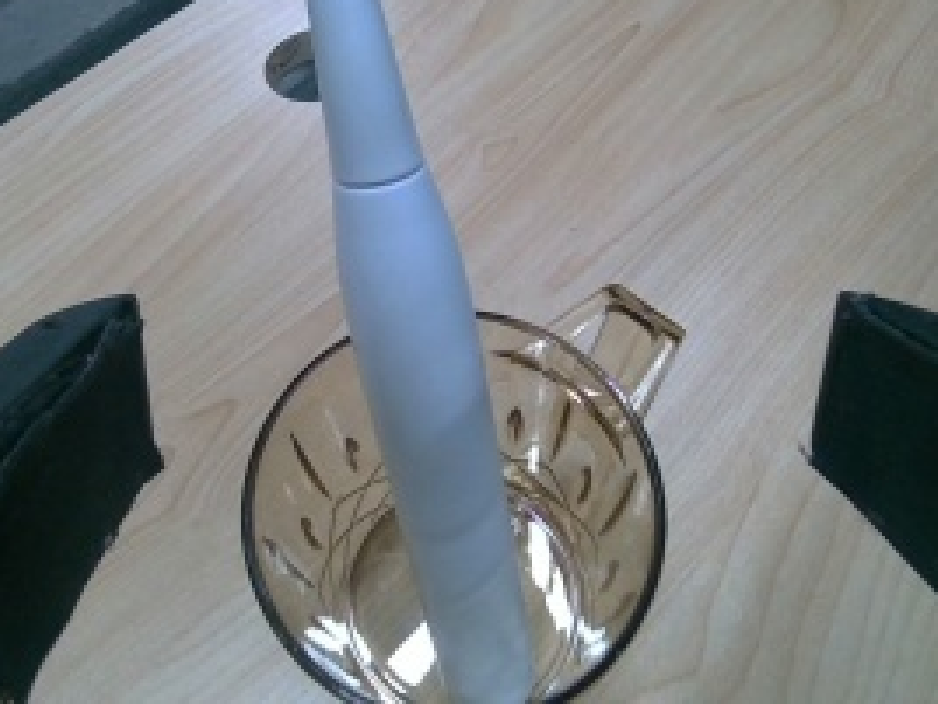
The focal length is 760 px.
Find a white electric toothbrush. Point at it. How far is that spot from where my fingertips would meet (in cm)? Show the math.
Where the fingertips would meet: at (464, 334), depth ~ 11.4 cm
White electric toothbrush: at (407, 292), depth ~ 12.5 cm
Forward = object depth - fingertip depth = 12.5 - 11.4 = 1.1 cm
Right of the fingertips ~ -0.8 cm
Down from the fingertips ~ -0.6 cm
Total distance = sqrt(forward**2 + right**2 + down**2) = sqrt(1.1**2 + (-0.8)**2 + (-0.6)**2) = 1.5 cm
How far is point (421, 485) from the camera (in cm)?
14.4
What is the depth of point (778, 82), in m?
0.323
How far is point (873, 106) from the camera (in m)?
0.312
